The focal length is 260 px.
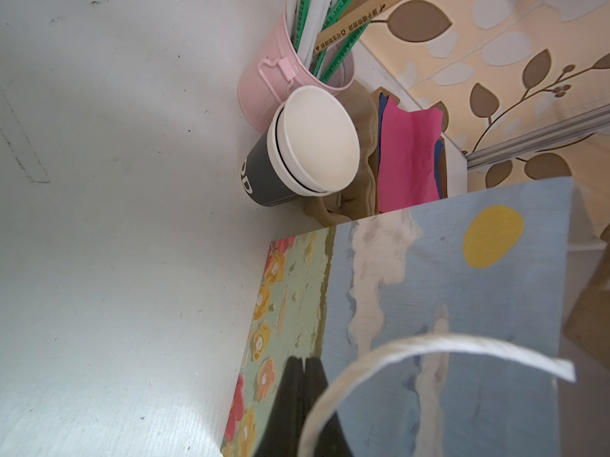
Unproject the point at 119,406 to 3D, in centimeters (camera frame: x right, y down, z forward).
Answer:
(-15.5, 13.9, 21.3)

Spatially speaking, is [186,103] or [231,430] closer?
[231,430]

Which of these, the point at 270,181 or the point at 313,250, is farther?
the point at 270,181

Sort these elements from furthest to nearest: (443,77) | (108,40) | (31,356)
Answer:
(443,77) → (108,40) → (31,356)

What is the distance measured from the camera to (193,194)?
10.67 inches

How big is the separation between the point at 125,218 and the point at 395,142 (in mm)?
393

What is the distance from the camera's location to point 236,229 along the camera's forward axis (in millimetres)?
294

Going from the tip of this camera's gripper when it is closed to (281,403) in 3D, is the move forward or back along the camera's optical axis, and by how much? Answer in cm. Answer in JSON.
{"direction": "back", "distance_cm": 2.5}

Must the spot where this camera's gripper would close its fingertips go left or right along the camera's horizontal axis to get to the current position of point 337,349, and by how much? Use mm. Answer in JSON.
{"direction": "right", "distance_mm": 21}

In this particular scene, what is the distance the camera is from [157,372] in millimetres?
231

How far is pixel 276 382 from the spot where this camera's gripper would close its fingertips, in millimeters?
137

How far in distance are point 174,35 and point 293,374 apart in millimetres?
348

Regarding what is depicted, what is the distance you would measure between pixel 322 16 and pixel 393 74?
0.43m

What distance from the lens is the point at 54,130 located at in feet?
0.70

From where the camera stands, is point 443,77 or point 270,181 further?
point 443,77

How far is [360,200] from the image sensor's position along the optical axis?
358mm

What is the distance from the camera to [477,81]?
0.56 metres

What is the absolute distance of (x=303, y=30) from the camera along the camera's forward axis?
22.5 cm

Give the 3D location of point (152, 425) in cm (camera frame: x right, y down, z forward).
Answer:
(-13.4, 16.2, 22.4)

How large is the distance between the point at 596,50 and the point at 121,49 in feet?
2.50

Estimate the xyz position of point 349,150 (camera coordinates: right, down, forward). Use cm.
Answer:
(4.2, -7.0, 24.2)

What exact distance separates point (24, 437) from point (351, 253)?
0.857ft

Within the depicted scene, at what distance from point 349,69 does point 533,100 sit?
1.838 feet

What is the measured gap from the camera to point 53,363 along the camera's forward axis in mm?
194

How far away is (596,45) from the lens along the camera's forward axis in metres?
0.46

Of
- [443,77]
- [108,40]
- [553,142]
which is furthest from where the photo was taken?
[553,142]

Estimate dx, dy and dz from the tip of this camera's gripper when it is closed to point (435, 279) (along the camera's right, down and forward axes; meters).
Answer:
(0.064, -0.027, 0.030)
